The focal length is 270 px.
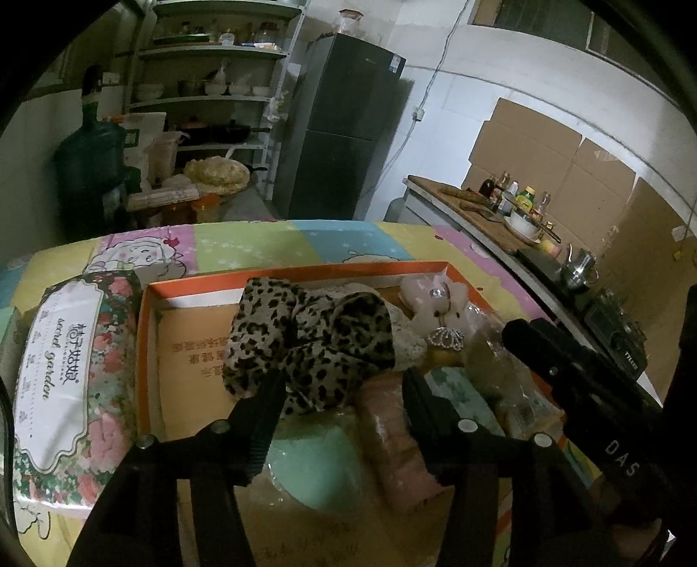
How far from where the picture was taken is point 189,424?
0.12 metres

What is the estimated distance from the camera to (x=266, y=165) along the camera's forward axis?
5.899ft

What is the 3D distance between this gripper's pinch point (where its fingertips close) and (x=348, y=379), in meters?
0.01

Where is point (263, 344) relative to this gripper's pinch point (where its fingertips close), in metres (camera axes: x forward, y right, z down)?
(0.006, -0.044, -0.014)

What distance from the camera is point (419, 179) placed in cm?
107.0

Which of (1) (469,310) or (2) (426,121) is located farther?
(2) (426,121)

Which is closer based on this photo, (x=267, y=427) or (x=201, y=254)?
(x=267, y=427)

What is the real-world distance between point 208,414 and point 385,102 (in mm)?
2027

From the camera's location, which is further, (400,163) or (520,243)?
(400,163)

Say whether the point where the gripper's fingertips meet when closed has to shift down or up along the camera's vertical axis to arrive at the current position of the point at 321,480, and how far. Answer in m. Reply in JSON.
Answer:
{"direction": "down", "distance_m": 0.042}

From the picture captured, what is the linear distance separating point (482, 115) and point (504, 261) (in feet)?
3.52

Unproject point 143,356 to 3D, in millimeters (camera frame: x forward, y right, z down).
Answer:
(119, -116, 30)

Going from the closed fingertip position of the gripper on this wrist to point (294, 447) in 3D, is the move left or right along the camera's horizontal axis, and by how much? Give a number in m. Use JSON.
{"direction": "left", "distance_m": 0.022}

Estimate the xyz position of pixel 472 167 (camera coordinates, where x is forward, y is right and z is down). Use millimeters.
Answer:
(1286, 737, -800)

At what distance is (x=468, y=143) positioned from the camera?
1.27 metres

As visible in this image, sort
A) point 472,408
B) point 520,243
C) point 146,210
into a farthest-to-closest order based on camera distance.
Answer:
point 520,243, point 146,210, point 472,408

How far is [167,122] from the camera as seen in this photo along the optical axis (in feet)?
3.71

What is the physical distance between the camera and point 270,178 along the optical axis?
6.275 feet

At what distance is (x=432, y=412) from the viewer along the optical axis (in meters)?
0.08

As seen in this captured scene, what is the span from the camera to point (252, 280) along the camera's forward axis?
0.16m

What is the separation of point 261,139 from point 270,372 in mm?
1962

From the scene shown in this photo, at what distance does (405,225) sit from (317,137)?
145.1 centimetres

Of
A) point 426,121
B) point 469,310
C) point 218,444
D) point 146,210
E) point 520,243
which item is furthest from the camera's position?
point 426,121

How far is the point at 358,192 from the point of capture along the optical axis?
2.02 m

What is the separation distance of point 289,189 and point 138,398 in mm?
1879

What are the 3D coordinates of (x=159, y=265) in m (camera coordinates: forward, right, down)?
(0.208, -0.178, -0.037)

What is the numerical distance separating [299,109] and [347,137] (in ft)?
1.30
